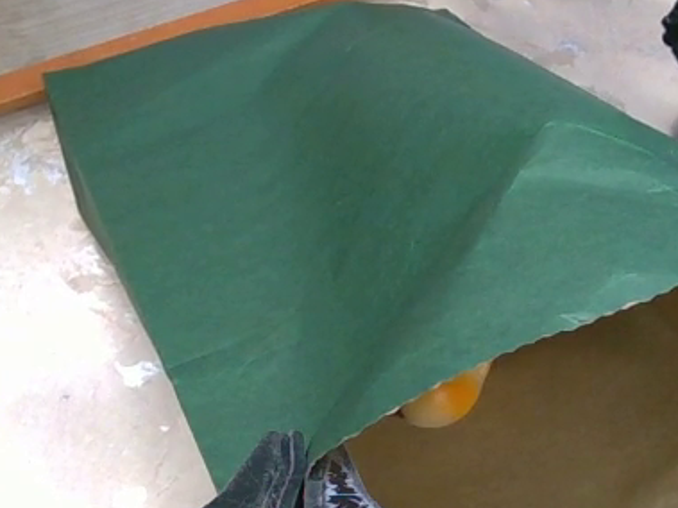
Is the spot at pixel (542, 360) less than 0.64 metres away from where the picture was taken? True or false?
true
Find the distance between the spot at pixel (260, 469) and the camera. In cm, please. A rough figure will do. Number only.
12
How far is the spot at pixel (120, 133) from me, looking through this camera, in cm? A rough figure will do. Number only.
41
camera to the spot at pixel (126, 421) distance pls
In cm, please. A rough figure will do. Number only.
40
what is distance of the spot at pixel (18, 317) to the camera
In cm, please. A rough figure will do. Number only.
42
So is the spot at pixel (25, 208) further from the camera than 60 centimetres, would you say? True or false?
false
